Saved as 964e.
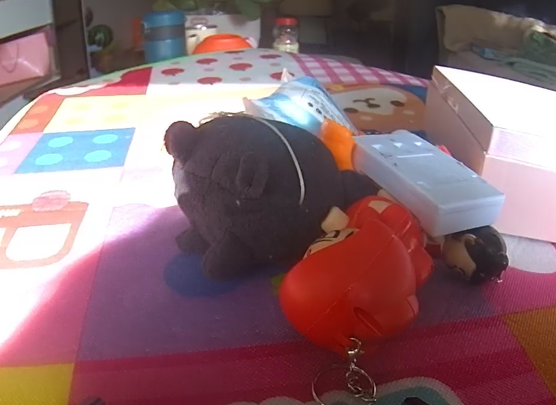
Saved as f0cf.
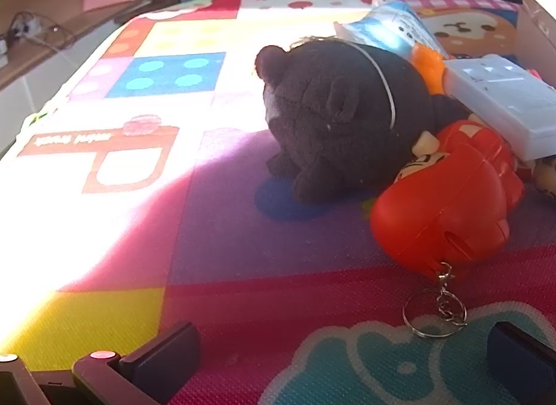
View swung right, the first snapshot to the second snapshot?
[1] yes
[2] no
[2]
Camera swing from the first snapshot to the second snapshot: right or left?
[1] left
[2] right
[1]
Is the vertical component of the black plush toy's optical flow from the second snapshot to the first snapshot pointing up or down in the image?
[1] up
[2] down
[2]
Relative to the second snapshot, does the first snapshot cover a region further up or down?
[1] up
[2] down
[1]
